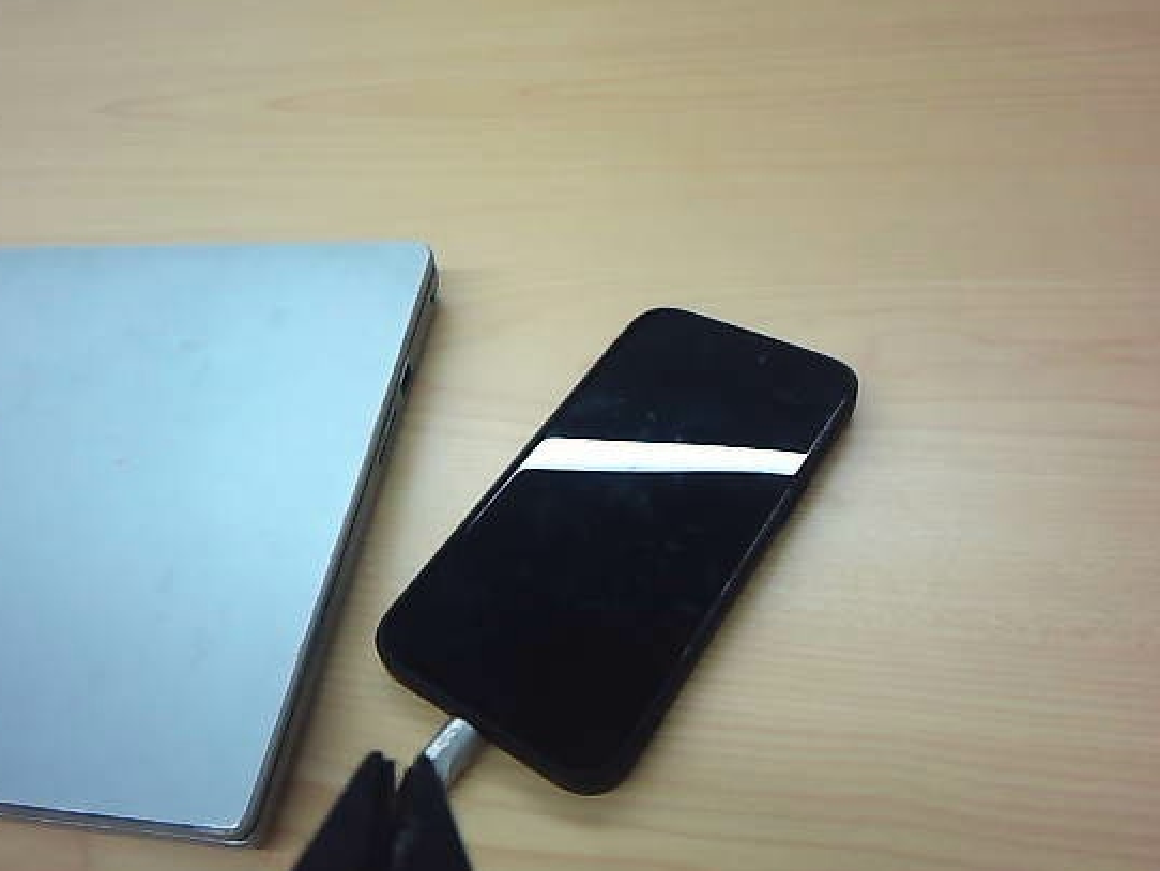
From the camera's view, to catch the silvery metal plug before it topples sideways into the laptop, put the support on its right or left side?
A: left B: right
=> A
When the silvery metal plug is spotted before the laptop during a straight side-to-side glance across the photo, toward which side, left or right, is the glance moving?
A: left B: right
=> A
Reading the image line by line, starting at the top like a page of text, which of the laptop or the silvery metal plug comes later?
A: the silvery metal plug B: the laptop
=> A
